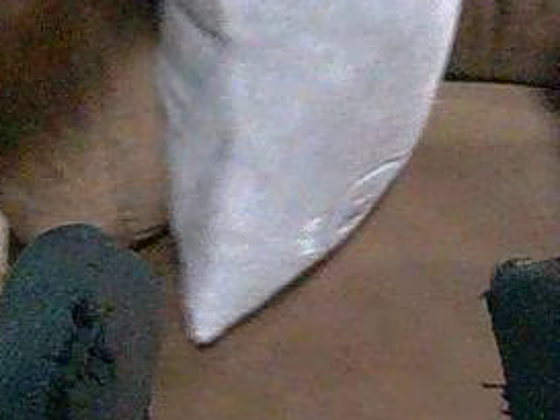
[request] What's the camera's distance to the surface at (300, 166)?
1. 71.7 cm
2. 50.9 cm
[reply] 2.
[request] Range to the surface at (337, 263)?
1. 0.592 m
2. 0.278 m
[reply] 1.
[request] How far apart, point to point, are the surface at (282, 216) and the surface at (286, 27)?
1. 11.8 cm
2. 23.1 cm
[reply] 1.
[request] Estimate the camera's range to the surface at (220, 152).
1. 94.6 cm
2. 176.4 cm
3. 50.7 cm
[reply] 3.
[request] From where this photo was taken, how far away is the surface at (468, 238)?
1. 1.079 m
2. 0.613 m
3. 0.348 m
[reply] 2.
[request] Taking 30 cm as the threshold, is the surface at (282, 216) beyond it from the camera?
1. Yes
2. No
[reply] 1.
